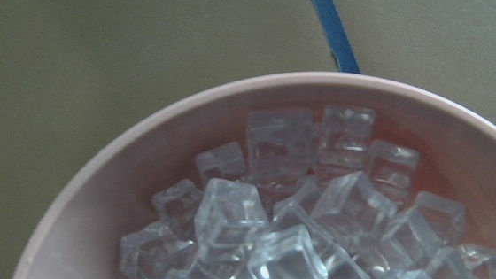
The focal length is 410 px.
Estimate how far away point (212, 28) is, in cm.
21.4
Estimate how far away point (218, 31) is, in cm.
21.4
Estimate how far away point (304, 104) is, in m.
0.145
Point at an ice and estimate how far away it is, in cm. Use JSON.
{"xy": [175, 203], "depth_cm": 17.8}
